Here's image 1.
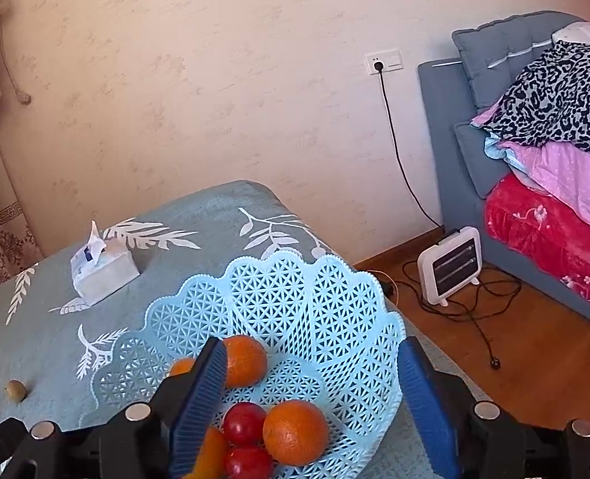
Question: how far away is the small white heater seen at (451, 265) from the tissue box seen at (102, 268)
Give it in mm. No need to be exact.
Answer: 1198

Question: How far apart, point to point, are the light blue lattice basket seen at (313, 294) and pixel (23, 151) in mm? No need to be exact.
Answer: 1294

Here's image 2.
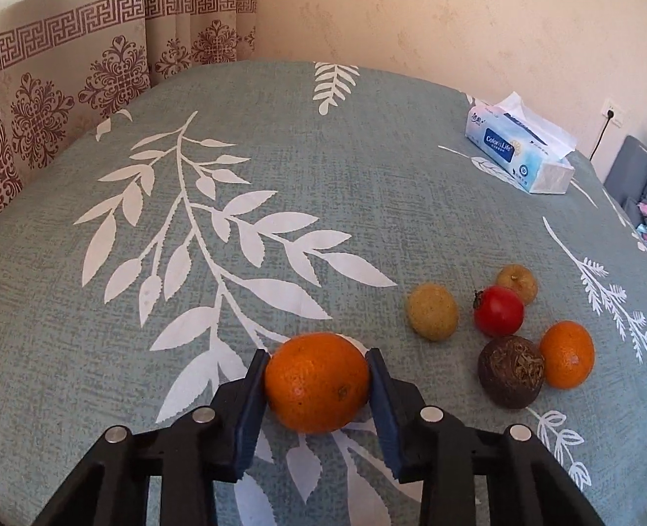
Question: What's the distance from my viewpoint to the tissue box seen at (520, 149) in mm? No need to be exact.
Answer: 256

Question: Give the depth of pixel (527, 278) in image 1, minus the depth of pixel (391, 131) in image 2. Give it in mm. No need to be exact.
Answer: 855

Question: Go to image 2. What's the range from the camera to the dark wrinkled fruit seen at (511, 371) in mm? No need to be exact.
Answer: 114

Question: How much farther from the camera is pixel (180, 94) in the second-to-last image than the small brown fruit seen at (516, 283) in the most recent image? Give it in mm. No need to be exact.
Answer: 955

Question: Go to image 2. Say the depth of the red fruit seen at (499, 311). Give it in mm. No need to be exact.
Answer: 136

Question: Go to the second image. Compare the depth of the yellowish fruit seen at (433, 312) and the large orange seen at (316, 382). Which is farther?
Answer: yellowish fruit

